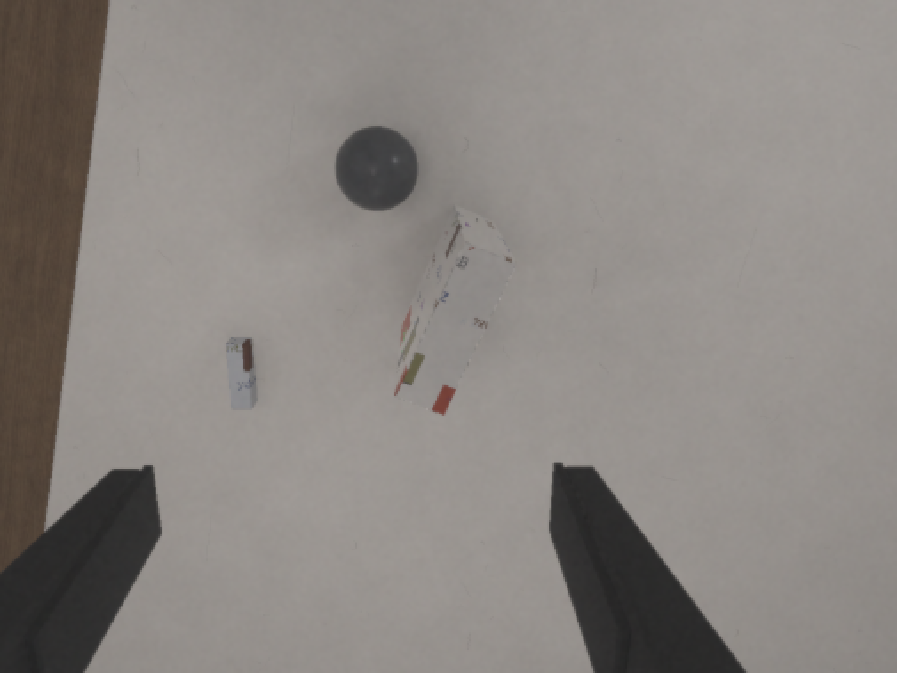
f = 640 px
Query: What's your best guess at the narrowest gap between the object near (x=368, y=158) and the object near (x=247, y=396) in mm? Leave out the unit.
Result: 138
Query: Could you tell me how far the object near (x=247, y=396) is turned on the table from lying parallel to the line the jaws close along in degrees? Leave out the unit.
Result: 90
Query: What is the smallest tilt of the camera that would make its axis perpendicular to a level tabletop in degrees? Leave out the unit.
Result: 20
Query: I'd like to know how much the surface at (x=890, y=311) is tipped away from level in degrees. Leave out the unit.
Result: 0
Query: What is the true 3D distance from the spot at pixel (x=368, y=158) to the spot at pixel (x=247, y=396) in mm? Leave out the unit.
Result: 213
